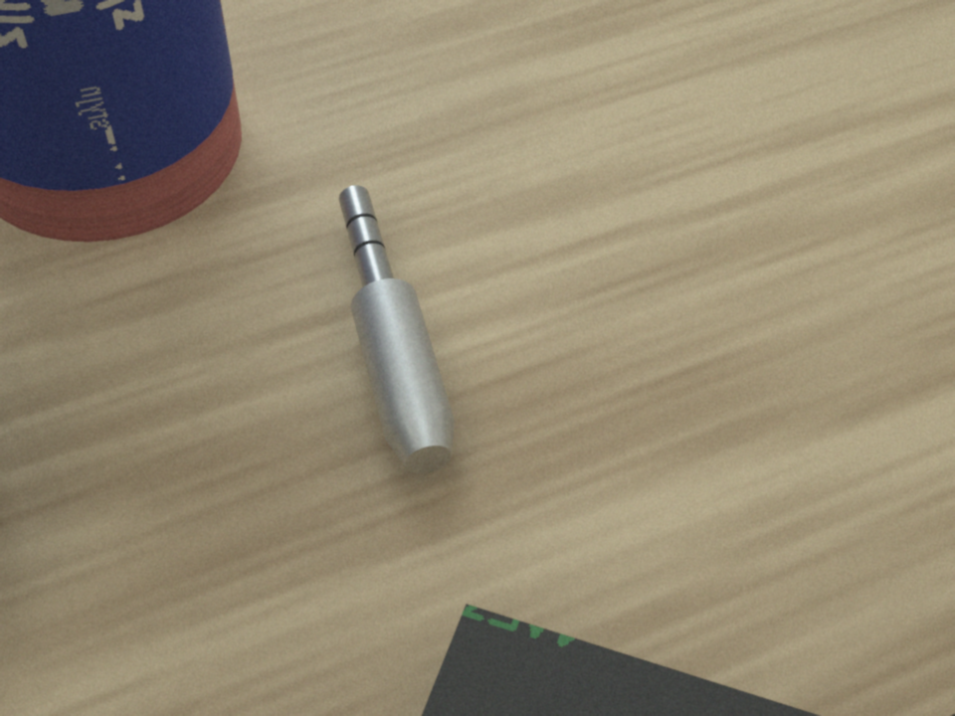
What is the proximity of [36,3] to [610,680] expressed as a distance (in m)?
0.150

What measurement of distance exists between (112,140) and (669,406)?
11.8cm

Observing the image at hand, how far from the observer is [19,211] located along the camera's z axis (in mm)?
293

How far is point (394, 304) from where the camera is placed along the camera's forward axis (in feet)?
0.883

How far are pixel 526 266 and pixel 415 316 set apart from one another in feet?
0.110

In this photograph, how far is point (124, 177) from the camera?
0.933 ft

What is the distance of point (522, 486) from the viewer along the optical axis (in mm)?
260

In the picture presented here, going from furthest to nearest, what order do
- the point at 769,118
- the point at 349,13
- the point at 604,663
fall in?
the point at 349,13, the point at 769,118, the point at 604,663

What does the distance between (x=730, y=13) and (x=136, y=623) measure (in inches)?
7.85

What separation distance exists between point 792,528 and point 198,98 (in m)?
0.141

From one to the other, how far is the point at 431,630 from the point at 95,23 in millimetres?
122

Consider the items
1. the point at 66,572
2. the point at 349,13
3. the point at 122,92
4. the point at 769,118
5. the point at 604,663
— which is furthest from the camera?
the point at 349,13

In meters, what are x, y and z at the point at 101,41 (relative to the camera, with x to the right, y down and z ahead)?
(-0.068, -0.057, 0.259)

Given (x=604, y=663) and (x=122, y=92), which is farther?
(x=122, y=92)

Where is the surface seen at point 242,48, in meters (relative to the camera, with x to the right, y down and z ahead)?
(-0.055, -0.072, 0.334)

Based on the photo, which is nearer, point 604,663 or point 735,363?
point 604,663

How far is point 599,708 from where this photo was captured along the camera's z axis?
0.734 feet

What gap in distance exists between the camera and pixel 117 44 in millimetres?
261

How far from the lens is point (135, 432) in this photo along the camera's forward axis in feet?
0.875

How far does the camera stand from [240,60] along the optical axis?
0.331m

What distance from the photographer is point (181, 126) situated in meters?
0.285

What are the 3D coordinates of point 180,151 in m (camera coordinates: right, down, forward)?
(-0.060, -0.041, 0.288)
